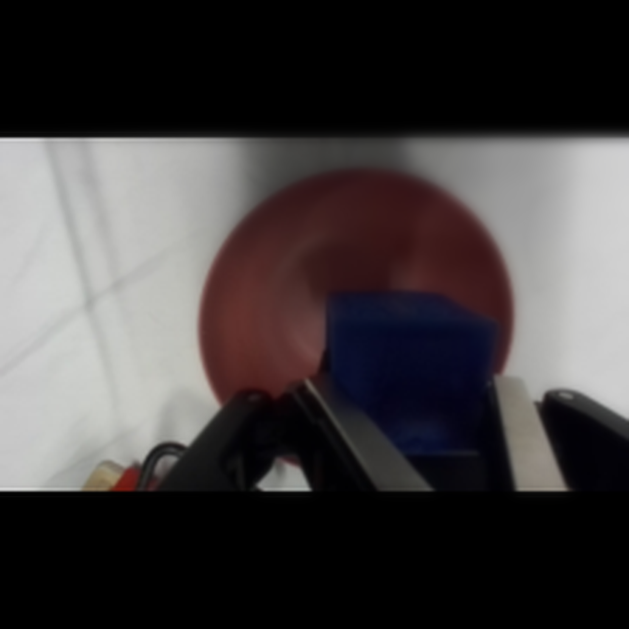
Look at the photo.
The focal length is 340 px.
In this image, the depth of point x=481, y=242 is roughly 0.189 metres.
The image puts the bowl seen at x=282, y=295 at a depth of 0.235 metres.
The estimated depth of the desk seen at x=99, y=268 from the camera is 0.231 metres.
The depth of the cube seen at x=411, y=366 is 0.113 metres.
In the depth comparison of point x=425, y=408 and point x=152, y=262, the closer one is point x=425, y=408.
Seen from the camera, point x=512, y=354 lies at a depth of 0.260 metres.
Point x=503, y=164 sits 0.228 metres from the camera.
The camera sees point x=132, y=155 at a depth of 0.217 metres.
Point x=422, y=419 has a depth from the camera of 0.117 metres.
